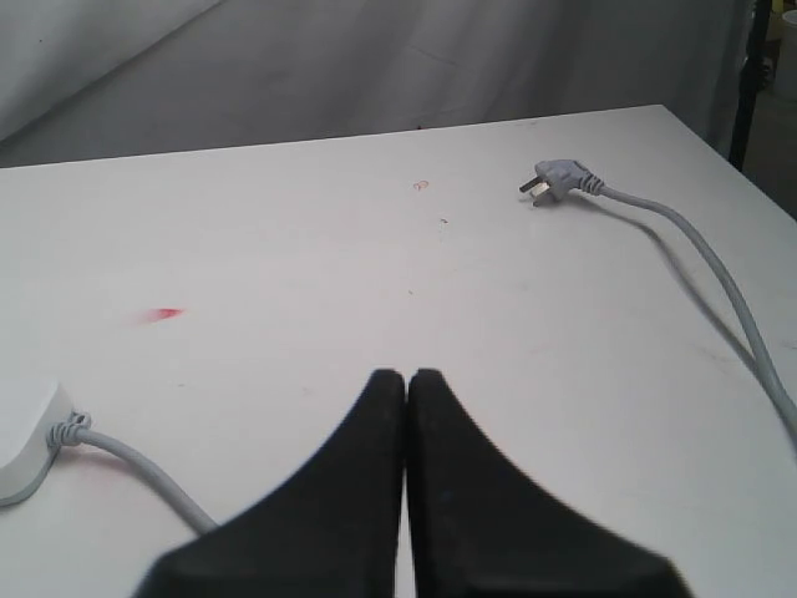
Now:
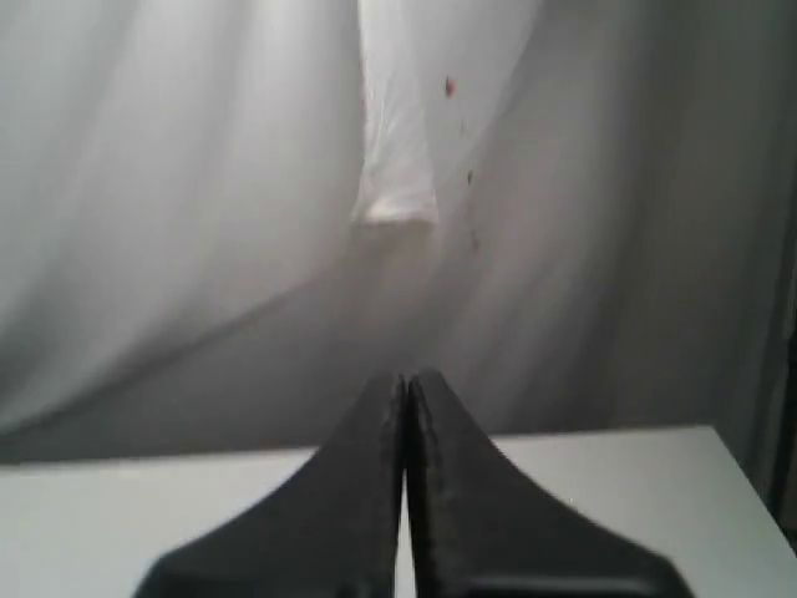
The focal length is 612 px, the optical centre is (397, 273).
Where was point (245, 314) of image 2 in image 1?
[161, 31]
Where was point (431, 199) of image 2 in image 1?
out of view
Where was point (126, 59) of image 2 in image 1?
out of view
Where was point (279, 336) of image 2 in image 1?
[202, 63]
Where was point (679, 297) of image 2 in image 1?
[634, 22]
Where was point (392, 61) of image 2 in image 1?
out of view
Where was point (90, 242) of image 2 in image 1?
out of view
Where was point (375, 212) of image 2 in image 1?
out of view
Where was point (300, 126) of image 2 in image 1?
out of view
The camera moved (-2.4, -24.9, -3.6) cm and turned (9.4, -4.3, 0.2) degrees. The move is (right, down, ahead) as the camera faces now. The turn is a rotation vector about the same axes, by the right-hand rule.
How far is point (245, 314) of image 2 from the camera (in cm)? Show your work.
In image 1: (161, 31)
Lens distortion: small
With the camera's turn undone = (161, 31) rotated by (-9.4, 4.3, -0.2) degrees = (222, 146)
Shift in y = 146 - 314 = -168 px
Pixels from centre = 146 - 273 = -127 px
Depth = (focal length · move down - pixels from centre · move ahead) / shift = (612 · (-24.9) - (-127) · (-3.6)) / (-168) = (-15238.8 - 457.2) / (-168) = -15696 / (-168) = 93.4 cm
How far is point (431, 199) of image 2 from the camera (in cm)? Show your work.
In image 1: out of view, so can't triangulate
Depth ≈ 85.1 cm
